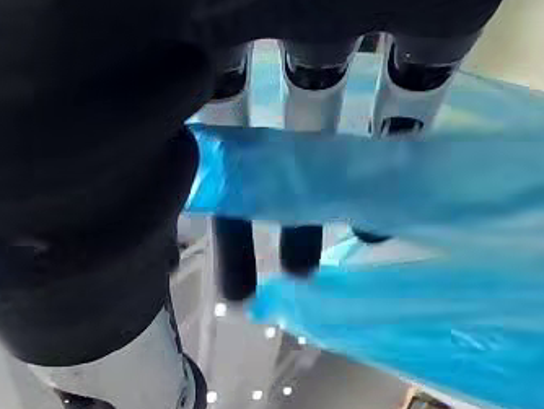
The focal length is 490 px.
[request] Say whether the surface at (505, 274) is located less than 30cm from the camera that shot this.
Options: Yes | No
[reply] Yes
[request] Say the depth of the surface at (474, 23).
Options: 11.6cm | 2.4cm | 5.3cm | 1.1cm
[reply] 11.6cm
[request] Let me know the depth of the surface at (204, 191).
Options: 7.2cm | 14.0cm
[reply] 14.0cm
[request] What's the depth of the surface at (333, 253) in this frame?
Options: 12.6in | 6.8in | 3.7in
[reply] 6.8in
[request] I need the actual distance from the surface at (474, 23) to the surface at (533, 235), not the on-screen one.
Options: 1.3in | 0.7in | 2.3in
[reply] 2.3in
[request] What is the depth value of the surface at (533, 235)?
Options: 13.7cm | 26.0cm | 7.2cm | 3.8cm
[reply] 13.7cm
